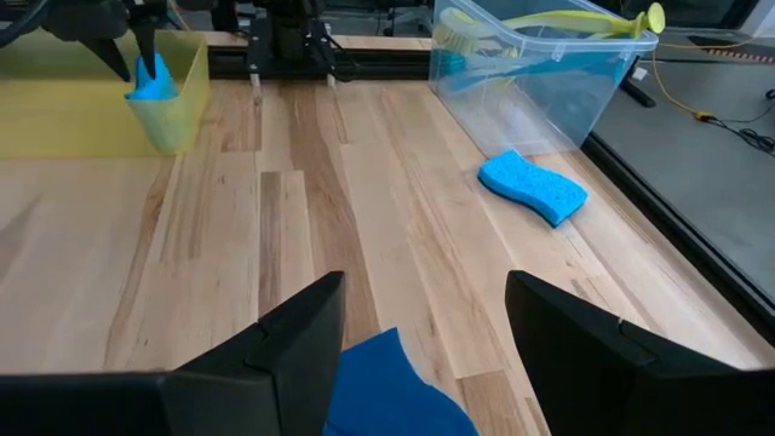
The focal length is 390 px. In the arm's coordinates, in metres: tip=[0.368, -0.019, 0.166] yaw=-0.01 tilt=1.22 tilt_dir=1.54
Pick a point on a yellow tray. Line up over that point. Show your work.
Yellow tray: pixel (68, 115)
Going straight down, the gripper lands: below the image
Gap right in the image ≈ -0.318 m
Gap up in the image ≈ 0.274 m
Image right, in the arm's axes = (cos(yaw), sin(yaw)) = (cos(-0.01), sin(-0.01)) = (1.000, -0.010)
Image up, in the arm's axes = (-sin(yaw), cos(yaw)) = (0.010, 1.000)
Move = gap right · image right + gap up · image up = -0.318 · (1.000, -0.010) + 0.274 · (0.010, 1.000) = (-0.315, 0.277) m
Target = tip + move = (0.368, -0.019) + (-0.315, 0.277) = (0.053, 0.258) m
Length of the move = √((-0.315)² + 0.277²) = 0.419 m
Lined up before moving (within 0.02 m)? 0.419 ≥ 0.02, so no
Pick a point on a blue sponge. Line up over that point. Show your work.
Blue sponge: pixel (530, 185)
Going straight down, the gripper lands: below the image
Gap right in the image ≈ 0.145 m
Gap up in the image ≈ 0.272 m
Image right, in the arm's axes = (cos(yaw), sin(yaw)) = (cos(-0.01), sin(-0.01)) = (1.000, -0.010)
Image up, in the arm's axes = (-sin(yaw), cos(yaw)) = (0.010, 1.000)
Move = gap right · image right + gap up · image up = 0.145 · (1.000, -0.010) + 0.272 · (0.010, 1.000) = (0.148, 0.271) m
Target = tip + move = (0.368, -0.019) + (0.148, 0.271) = (0.516, 0.252) m
Length of the move = √(0.148² + 0.271²) = 0.309 m
Lined up before moving (within 0.02 m)? 0.309 ≥ 0.02, so no
